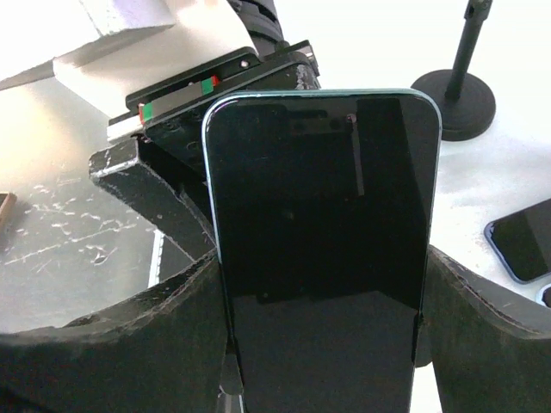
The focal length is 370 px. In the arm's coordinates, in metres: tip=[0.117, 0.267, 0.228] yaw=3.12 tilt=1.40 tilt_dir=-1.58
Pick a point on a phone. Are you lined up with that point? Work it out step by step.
Phone: pixel (322, 155)
Where the gripper would land, going straight down: (327, 251)
Error right in the picture ~ 0.003 m
Error up in the picture ~ 0.008 m
Picture right, in the arm's axes = (cos(yaw), sin(yaw)) = (cos(3.12), sin(3.12)) = (-1.000, 0.022)
Picture up, in the arm's axes = (-sin(yaw), cos(yaw)) = (-0.022, -1.000)
Move = error right * picture right + error up * picture up = 0.003 * (-1.000, 0.022) + 0.008 * (-0.022, -1.000) = (-0.003, -0.008) m
Target = tip + move = (0.117, 0.267) + (-0.003, -0.008) = (0.114, 0.259) m
Length of the move = sqrt((-0.003)**2 + (-0.008)**2) = 0.009 m
Lined up (within 0.02 m)? 0.009 < 0.02, so yes
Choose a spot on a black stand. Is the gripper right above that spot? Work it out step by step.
Black stand: pixel (461, 95)
Where the gripper would land, going straight down: (327, 251)
Error right in the picture ~ 0.152 m
Error up in the picture ~ 0.294 m
Picture right, in the arm's axes = (cos(yaw), sin(yaw)) = (cos(3.12), sin(3.12)) = (-1.000, 0.022)
Picture up, in the arm's axes = (-sin(yaw), cos(yaw)) = (-0.022, -1.000)
Move = error right * picture right + error up * picture up = 0.152 * (-1.000, 0.022) + 0.294 * (-0.022, -1.000) = (-0.158, -0.291) m
Target = tip + move = (0.117, 0.267) + (-0.158, -0.291) = (-0.041, -0.024) m
Length of the move = sqrt((-0.158)**2 + (-0.291)**2) = 0.331 m
Lined up (within 0.02 m)? 0.331 >= 0.02, so no
